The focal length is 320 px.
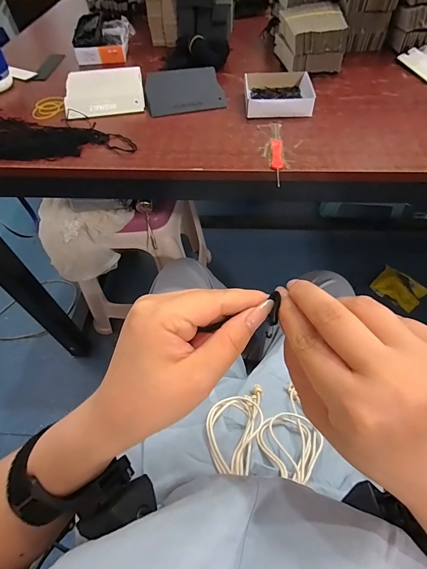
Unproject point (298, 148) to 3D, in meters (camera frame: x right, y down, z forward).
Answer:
(0.120, -0.193, 0.455)

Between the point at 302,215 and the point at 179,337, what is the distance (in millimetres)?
1380

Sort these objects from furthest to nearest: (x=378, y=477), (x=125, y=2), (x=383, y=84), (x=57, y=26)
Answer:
(x=57, y=26), (x=125, y=2), (x=383, y=84), (x=378, y=477)

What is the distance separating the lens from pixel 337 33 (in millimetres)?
545

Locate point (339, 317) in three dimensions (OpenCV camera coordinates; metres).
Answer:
(0.057, 0.015, 0.145)

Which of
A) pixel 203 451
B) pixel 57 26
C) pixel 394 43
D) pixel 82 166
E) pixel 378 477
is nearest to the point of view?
pixel 378 477

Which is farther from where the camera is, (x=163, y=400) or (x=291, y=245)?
(x=291, y=245)

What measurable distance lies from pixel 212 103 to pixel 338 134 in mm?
214

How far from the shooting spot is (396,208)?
1.334m

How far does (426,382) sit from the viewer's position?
0.414 feet

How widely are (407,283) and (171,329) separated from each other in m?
1.224

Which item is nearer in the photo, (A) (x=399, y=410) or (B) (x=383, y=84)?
(A) (x=399, y=410)

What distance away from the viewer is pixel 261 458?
0.282 metres

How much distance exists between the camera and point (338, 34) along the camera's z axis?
0.546 m

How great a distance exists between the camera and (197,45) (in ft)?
2.010

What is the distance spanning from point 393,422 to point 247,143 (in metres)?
0.434

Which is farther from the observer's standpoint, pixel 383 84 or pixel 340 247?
pixel 340 247

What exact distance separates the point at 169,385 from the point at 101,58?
2.446 feet

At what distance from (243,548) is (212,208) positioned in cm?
125.2

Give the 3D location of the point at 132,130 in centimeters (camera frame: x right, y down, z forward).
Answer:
(-12.7, -24.1, 50.4)

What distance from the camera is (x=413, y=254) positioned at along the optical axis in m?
1.217

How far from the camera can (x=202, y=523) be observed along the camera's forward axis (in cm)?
16.5

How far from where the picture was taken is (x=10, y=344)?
1.111m
